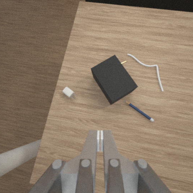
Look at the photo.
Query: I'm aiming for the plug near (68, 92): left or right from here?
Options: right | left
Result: left
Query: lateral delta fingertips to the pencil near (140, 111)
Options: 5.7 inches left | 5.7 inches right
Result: 5.7 inches right
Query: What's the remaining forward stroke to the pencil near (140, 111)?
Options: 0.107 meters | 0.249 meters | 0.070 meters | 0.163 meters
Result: 0.249 meters
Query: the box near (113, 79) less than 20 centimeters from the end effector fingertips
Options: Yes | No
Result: No
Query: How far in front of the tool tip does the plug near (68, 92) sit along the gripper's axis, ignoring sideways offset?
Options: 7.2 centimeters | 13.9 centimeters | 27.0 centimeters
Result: 27.0 centimeters
